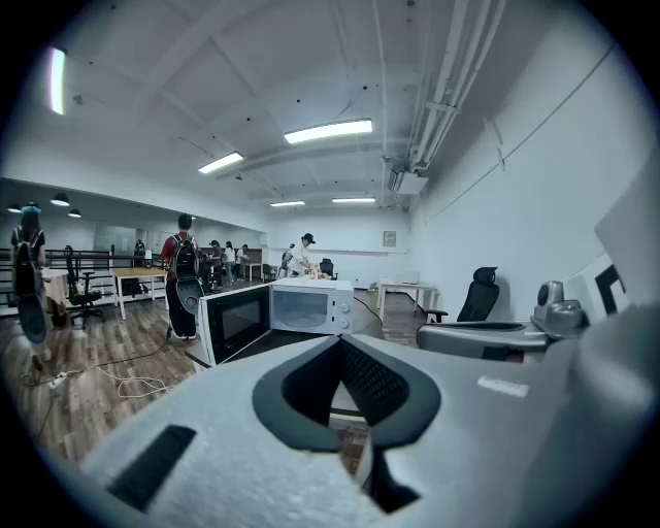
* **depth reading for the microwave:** 0.96 m
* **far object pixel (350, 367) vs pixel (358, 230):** Pixel (358, 230)
